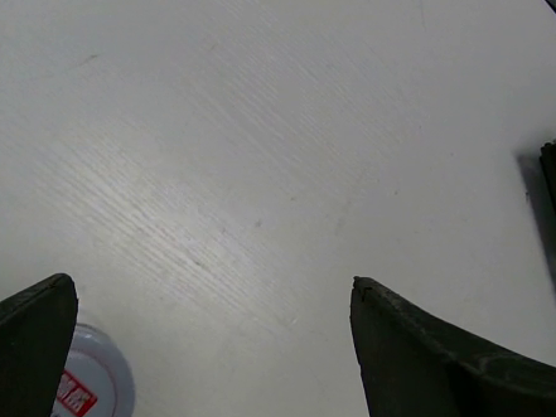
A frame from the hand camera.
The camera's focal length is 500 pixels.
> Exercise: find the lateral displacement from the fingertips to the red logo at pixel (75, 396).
left 60mm
